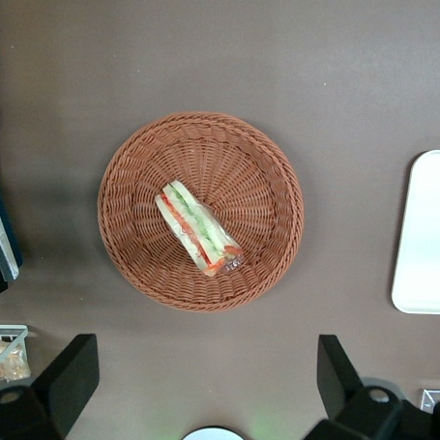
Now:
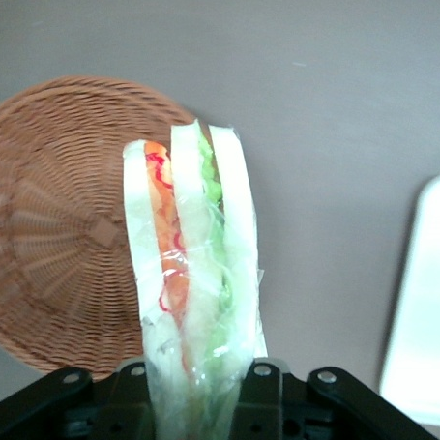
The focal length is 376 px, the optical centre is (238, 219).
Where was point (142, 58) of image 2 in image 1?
[215, 89]
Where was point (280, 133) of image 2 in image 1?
[315, 133]
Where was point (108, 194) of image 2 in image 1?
[205, 183]
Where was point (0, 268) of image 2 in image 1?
[132, 243]
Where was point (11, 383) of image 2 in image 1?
[140, 320]
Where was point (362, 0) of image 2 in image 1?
[366, 36]
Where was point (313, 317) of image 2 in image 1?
[344, 254]
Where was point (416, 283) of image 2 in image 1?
[412, 225]
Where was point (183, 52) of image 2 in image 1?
[244, 82]
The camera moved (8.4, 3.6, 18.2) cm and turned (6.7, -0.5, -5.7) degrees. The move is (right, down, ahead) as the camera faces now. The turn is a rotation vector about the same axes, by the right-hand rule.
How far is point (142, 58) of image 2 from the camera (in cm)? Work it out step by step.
Same point in image 1: (215, 89)
Lens distortion: small
Without the rotation = (215, 89) rotated by (-6.7, 0.5, 5.7) degrees = (229, 135)
Shift in x = 229 - 142 = 87 px
Pixels from centre = 229 - 238 = -9 px
Depth = (focal length * move right - pixels from centre * move ahead) / shift = (376 * 8.4 - (-9) * 18.2) / 87 = (3158.4 - (-163.8)) / 87 = 3322.2 / 87 = 38.2 cm
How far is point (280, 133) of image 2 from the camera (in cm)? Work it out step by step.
Same point in image 1: (315, 133)
Lens distortion: small
Without the rotation = (315, 133) rotated by (-6.7, 0.5, 5.7) degrees = (323, 186)
Shift in y = 186 - 133 = 53 px
Pixels from centre = 186 - 219 = -33 px
Depth = (focal length * move down - pixels from centre * move ahead) / shift = (376 * 3.6 - (-33) * 18.2) / 53 = (1353.6 - (-600.6)) / 53 = 1954.2 / 53 = 36.9 cm
